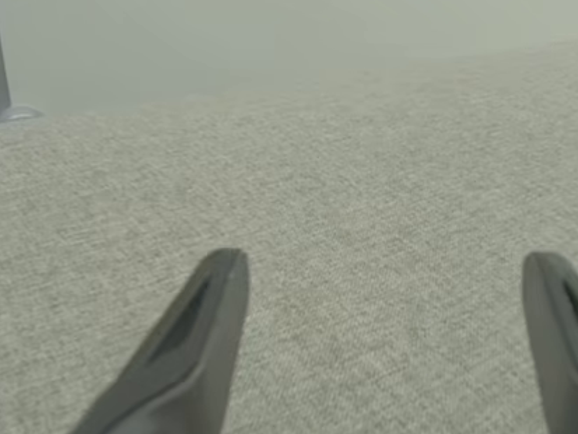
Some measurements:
Q: What's the range from the camera to the spot at (413, 423)? (Unit: m)
A: Roughly 0.137m.
Q: Let me know the depth of the spot at (34, 367). (Unit: m)
A: Roughly 0.149m.
Q: Tell me the distance from the camera to the spot at (330, 270). (Unit: m)
A: Roughly 0.182m.
Q: Estimate how far from the lens the spot at (517, 34) is. (Unit: m)
A: Roughly 0.871m.
